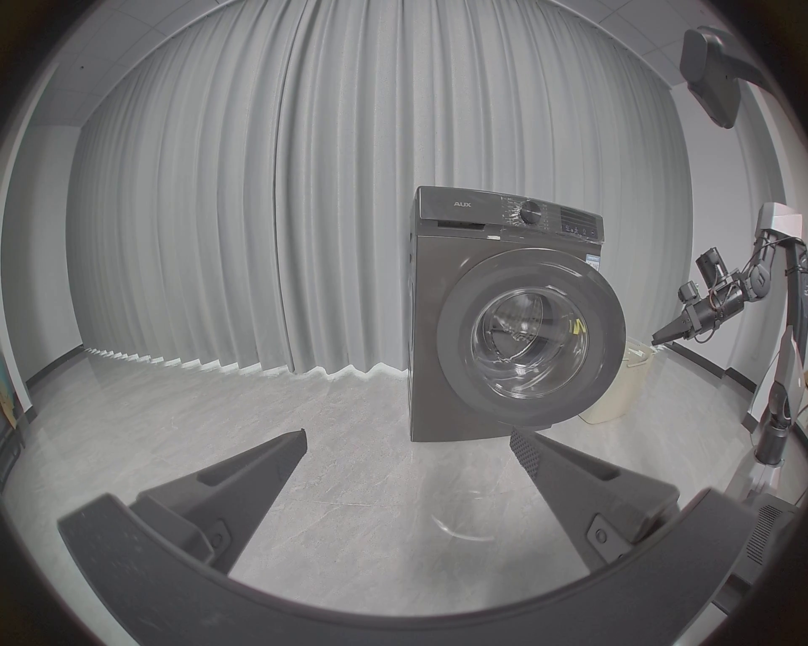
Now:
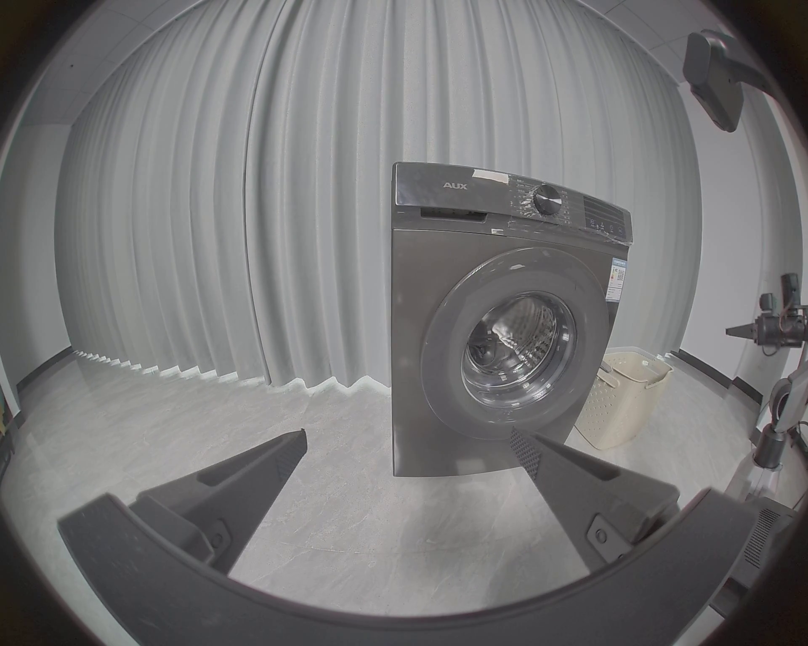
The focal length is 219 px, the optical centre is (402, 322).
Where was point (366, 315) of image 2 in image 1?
[382, 307]
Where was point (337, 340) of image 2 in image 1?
[356, 330]
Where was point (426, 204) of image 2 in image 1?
[441, 218]
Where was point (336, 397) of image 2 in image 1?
[355, 381]
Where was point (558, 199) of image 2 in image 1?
[539, 212]
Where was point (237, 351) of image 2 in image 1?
[262, 343]
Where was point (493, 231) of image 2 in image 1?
[489, 237]
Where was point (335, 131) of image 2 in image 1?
[355, 146]
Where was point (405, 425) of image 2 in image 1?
[423, 391]
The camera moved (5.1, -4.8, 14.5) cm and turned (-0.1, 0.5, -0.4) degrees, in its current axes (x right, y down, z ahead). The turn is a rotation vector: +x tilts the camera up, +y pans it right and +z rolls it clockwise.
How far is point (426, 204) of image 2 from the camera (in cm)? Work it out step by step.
Same point in image 1: (441, 218)
Lens distortion: too large to triangulate
Depth by eye ≈ 34.9 cm
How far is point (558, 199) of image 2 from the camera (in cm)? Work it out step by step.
Same point in image 1: (539, 212)
Lens distortion: too large to triangulate
Depth by eye ≈ 33.5 cm
